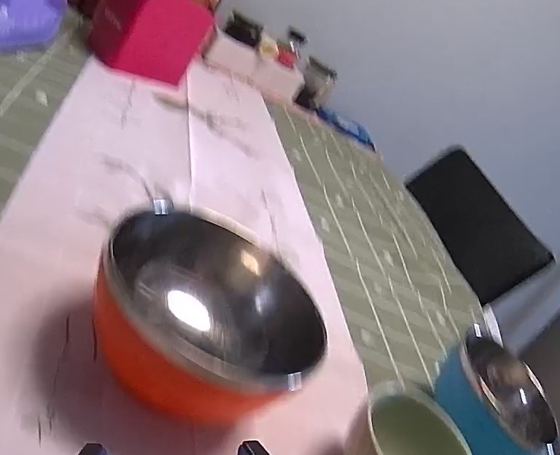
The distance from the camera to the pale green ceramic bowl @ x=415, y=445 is 33.6cm.
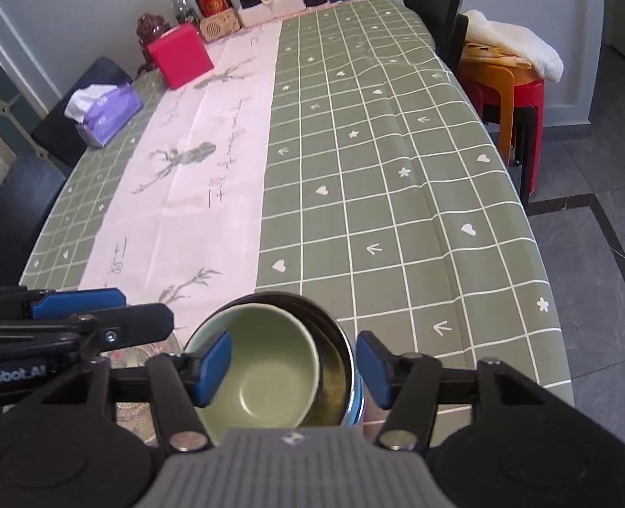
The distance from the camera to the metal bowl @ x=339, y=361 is 20.1cm.
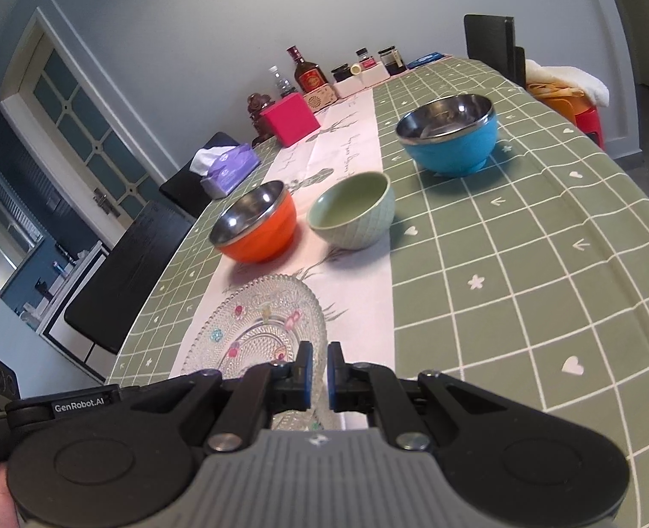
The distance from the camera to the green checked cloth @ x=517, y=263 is 22.5cm.
